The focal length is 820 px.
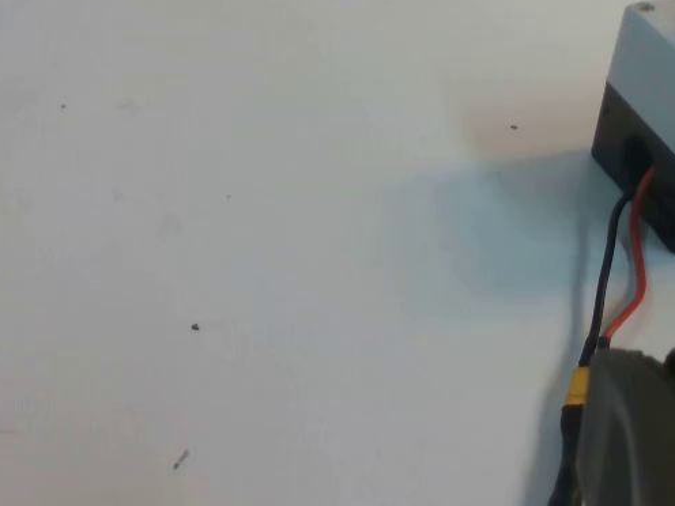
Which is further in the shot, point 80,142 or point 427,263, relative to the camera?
point 80,142

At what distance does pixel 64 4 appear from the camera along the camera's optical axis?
0.464 meters

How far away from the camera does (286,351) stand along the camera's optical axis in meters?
0.278

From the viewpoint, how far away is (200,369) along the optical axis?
0.899 feet

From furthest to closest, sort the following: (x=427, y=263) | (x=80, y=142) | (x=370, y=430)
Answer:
(x=80, y=142) > (x=427, y=263) > (x=370, y=430)

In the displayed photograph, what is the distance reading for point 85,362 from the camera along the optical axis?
0.912ft

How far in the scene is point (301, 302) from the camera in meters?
0.294

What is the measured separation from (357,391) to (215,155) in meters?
0.141

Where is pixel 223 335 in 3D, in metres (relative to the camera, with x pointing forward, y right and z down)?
(0.284, -0.039, 0.028)

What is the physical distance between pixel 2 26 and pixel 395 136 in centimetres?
23.6

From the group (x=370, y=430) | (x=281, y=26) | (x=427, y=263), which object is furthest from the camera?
(x=281, y=26)

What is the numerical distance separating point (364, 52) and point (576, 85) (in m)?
0.105

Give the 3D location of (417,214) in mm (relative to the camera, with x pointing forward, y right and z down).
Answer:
(327, 32, -15)

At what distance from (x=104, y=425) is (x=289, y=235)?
0.101 metres

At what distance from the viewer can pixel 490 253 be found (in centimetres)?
30.9

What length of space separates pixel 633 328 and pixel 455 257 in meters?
0.066

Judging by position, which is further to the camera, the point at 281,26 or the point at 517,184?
the point at 281,26

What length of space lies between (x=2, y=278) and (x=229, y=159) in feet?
0.342

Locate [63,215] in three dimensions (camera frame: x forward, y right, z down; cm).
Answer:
(33.3, -11.1, -1.5)

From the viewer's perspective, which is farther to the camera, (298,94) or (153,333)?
(298,94)

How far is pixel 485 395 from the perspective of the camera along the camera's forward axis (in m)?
0.262

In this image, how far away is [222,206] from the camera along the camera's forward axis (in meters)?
0.334

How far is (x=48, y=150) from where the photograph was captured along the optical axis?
0.366m
